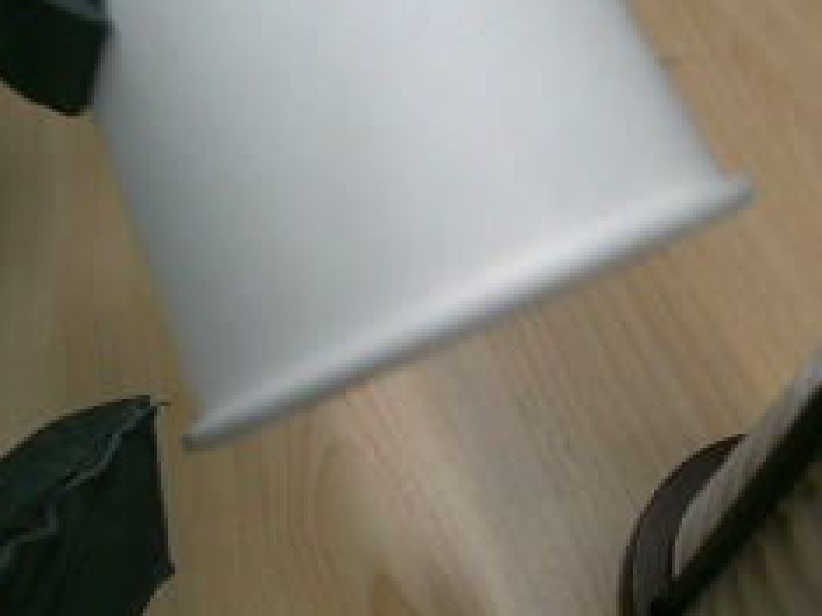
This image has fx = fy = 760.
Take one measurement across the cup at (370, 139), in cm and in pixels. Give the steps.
Physical size ≈ 6.4 cm
Opposite edges: (132, 207), (650, 60)
Size in pixels = √((650 - 132)² + (207 - 60)²) = 538 px
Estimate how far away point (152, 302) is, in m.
0.249
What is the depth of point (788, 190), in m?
0.305
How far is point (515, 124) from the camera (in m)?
0.077
